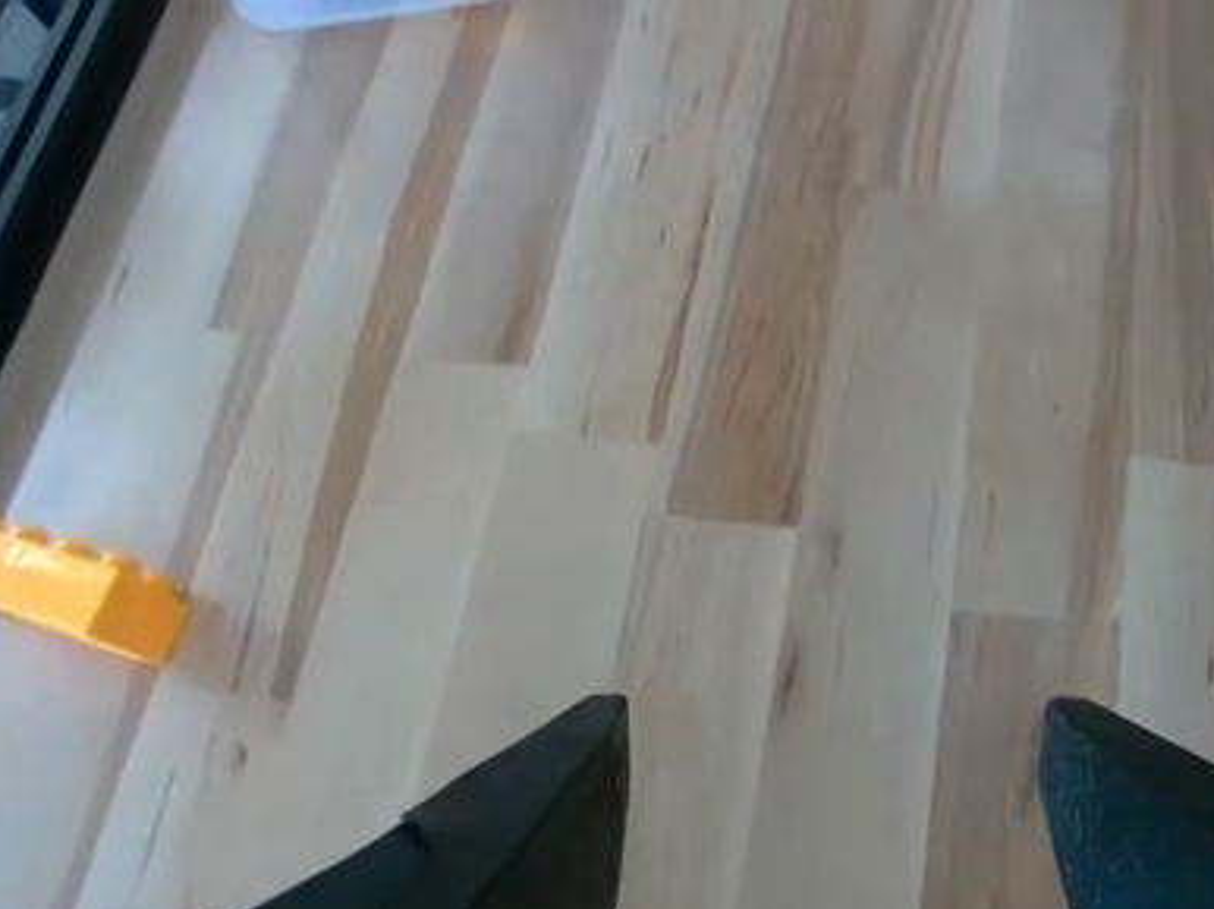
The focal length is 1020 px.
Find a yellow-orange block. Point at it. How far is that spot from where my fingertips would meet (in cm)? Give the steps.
Where the fingertips would meet: at (853, 750), depth ≈ 11.0 cm
Yellow-orange block: at (70, 589), depth ≈ 27.1 cm
Ahead = object depth - fingertip depth = 27.1 - 11.0 = 16.1 cm
Right of the fingertips ≈ -19.5 cm
Down from the fingertips ≈ -1.4 cm
Total distance = √(ahead² + right² + down²) = √(16.1² + (-19.5)² + (-1.4)²) = 25.3 cm
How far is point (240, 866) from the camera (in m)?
0.27
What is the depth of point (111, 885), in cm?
27.4
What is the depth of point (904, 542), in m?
0.28
